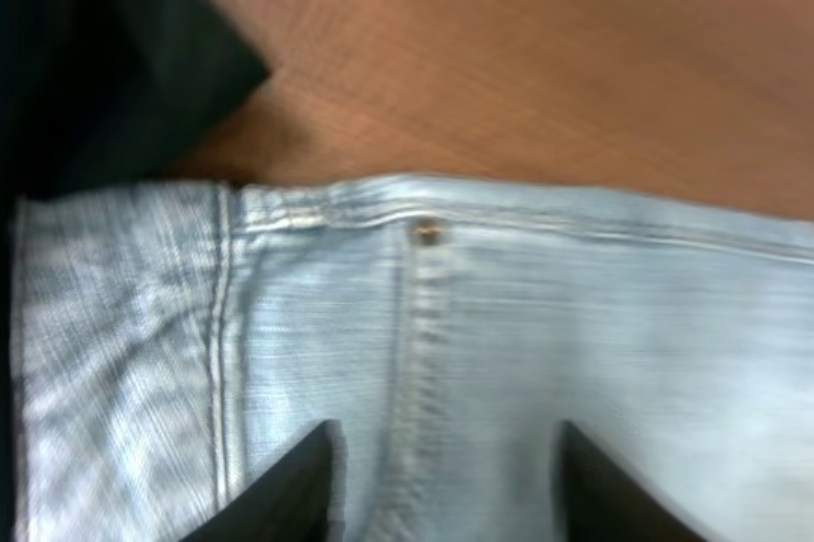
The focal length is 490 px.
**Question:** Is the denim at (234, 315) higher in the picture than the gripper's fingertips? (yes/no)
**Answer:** Yes.

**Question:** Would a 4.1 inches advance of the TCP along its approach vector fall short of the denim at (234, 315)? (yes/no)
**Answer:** No.

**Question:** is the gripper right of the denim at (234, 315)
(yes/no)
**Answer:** Yes.

